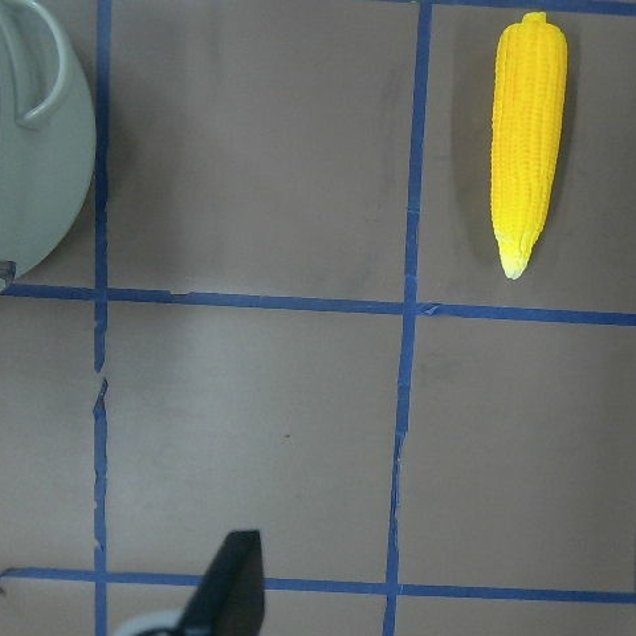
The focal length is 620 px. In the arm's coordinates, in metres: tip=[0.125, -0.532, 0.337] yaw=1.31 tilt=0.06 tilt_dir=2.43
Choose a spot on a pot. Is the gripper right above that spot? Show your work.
Pot: at (33, 113)
Where the gripper would land: (408, 370)
Offset right in the image ≈ -0.214 m
Offset up in the image ≈ 0.171 m
Image right, in the arm's axes = (cos(yaw), sin(yaw)) = (cos(1.31), sin(1.31)) = (0.258, 0.966)
Image up, in the arm's axes = (-sin(yaw), cos(yaw)) = (-0.966, 0.258)
Move = offset right × image right + offset up × image up = -0.214 × (0.258, 0.966) + 0.171 × (-0.966, 0.258) = (-0.220, -0.163) m
Target = tip + move = (0.125, -0.532) + (-0.220, -0.163) = (-0.095, -0.695) m
Distance to move = √((-0.220)² + (-0.163)²) = 0.274 m
Lined up (within 0.02 m)? 0.274 ≥ 0.02, so no
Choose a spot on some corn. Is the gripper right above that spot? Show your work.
Corn: at (531, 60)
Where the gripper would land: (408, 370)
Offset right in the image ≈ 0.090 m
Offset up in the image ≈ 0.223 m
Image right, in the arm's axes = (cos(yaw), sin(yaw)) = (cos(1.31), sin(1.31)) = (0.258, 0.966)
Image up, in the arm's axes = (-sin(yaw), cos(yaw)) = (-0.966, 0.258)
Move = offset right × image right + offset up × image up = 0.090 × (0.258, 0.966) + 0.223 × (-0.966, 0.258) = (-0.192, 0.144) m
Target = tip + move = (0.125, -0.532) + (-0.192, 0.144) = (-0.067, -0.388) m
Distance to move = √((-0.192)² + 0.144²) = 0.240 m
Lined up (within 0.02 m)? 0.240 ≥ 0.02, so no
